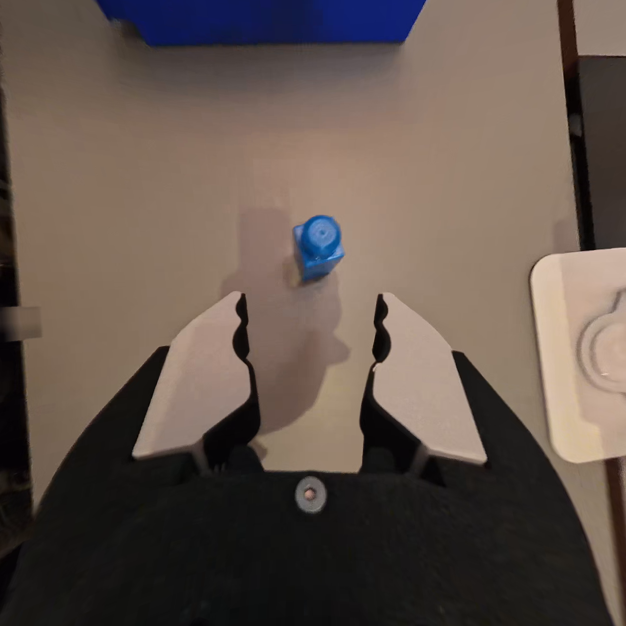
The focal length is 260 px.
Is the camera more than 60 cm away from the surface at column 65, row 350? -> no
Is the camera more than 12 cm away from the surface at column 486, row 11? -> yes
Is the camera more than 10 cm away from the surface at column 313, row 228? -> yes
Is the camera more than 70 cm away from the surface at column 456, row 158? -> no
